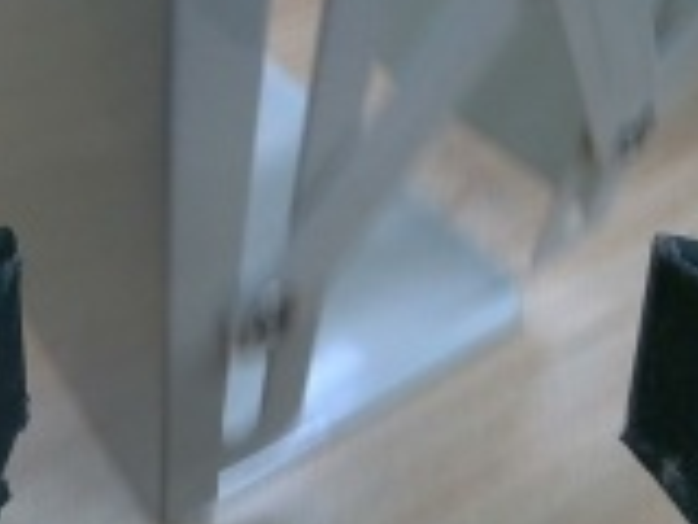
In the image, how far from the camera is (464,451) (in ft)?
0.563

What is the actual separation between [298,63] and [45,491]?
13.0 cm

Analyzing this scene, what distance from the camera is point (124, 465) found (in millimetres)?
154

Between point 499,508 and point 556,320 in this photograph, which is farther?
point 556,320

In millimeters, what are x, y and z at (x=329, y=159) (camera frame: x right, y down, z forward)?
(-3, -12, 115)

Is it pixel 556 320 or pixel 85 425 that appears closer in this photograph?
pixel 85 425

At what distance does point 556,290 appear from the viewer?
202 mm

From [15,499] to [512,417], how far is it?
8.9 centimetres

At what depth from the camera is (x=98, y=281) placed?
13.4 cm

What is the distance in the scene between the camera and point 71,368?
0.159 metres

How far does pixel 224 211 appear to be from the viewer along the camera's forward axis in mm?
110

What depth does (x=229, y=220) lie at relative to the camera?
0.111 m

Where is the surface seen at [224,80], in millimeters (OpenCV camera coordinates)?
(-13, -19, 99)

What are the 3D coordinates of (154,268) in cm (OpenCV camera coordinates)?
(-2.4, 0.1, 11.6)

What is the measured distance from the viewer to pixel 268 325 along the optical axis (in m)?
0.125

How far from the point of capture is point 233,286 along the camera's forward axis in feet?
0.389

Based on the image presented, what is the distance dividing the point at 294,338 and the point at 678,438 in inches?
2.14

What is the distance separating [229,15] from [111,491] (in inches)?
3.58

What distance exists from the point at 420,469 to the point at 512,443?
0.018 meters

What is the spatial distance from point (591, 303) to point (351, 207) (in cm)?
9.6
